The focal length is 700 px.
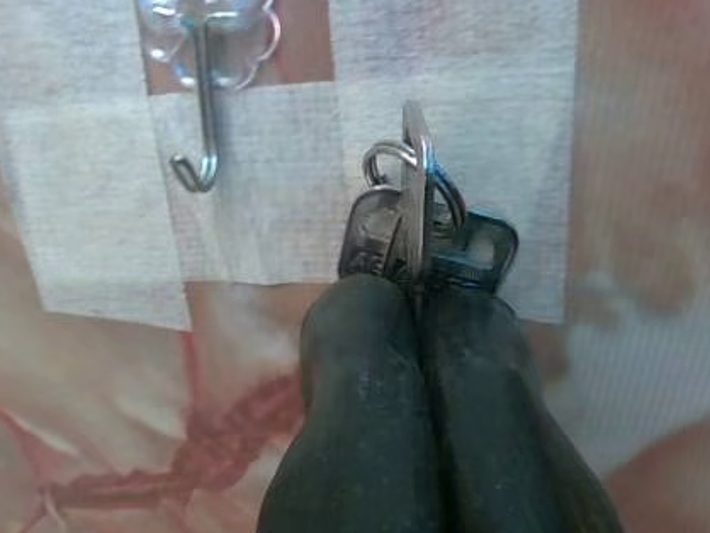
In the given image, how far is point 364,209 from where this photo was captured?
0.114 meters

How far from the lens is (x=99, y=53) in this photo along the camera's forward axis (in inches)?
4.47

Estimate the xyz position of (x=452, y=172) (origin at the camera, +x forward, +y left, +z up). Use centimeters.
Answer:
(10.7, -1.5, 1.5)

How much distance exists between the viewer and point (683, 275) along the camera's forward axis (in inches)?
4.21

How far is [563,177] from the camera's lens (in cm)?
10.4

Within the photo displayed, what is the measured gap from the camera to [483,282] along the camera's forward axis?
0.112m

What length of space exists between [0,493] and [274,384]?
9.7 centimetres

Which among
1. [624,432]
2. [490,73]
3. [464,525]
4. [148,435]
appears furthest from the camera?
[148,435]

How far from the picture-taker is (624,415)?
0.120m

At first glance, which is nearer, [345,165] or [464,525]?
[464,525]

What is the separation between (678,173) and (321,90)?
5.5cm

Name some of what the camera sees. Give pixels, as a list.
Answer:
- clear-backed metal hook [206,95]

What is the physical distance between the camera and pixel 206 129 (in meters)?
0.114

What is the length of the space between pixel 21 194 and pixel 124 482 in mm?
75

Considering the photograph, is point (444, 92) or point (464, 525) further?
point (444, 92)

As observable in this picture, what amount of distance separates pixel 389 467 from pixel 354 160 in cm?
6.0

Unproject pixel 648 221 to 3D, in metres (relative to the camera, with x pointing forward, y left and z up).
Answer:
(0.104, -0.045, 0.007)

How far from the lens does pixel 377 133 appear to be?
10.8 cm
